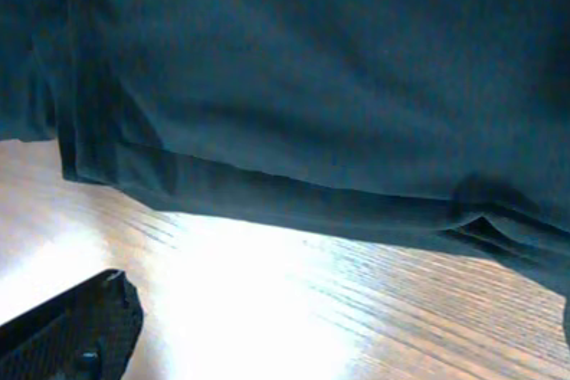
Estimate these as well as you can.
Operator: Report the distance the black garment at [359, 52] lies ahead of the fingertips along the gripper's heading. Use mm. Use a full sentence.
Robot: In the pointing direction, the distance still to close between the jaws and the black garment at [359, 52] is 95 mm.
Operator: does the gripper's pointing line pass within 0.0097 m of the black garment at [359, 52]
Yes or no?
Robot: no
